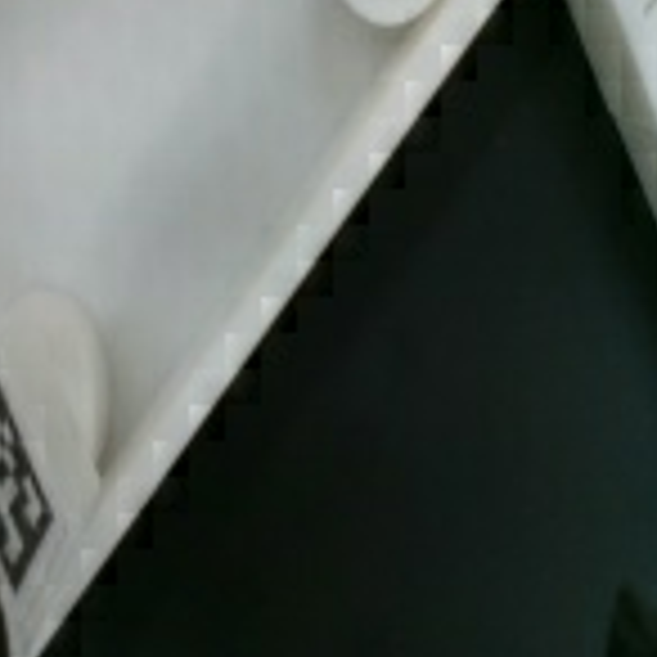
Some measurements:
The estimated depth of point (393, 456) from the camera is 20.1 cm.
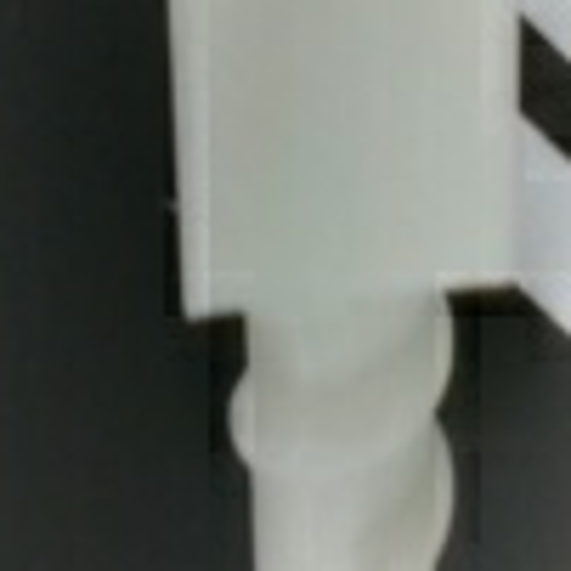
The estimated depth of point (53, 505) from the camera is 11.8 cm.
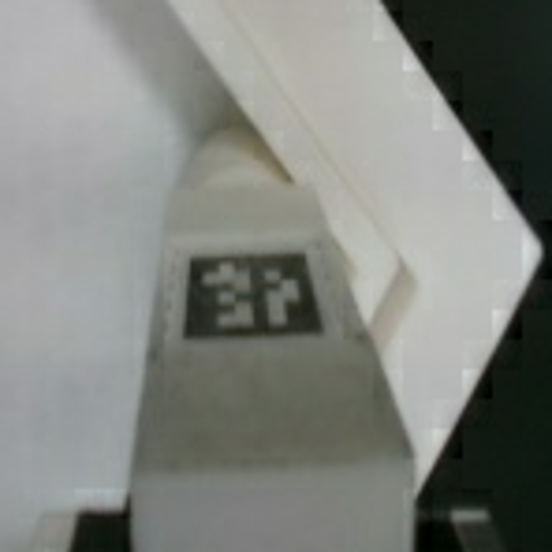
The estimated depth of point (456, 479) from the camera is 17.7 cm.
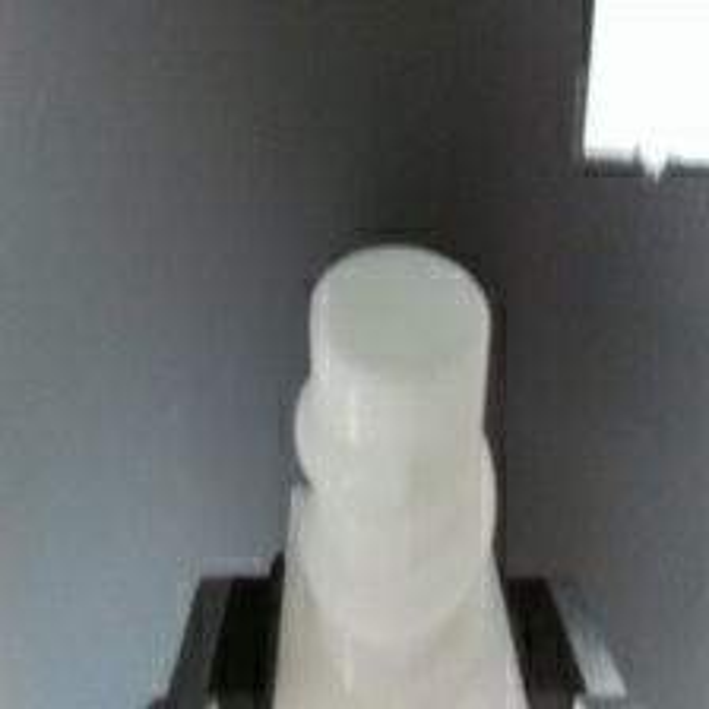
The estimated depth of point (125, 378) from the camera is 11.4 cm.
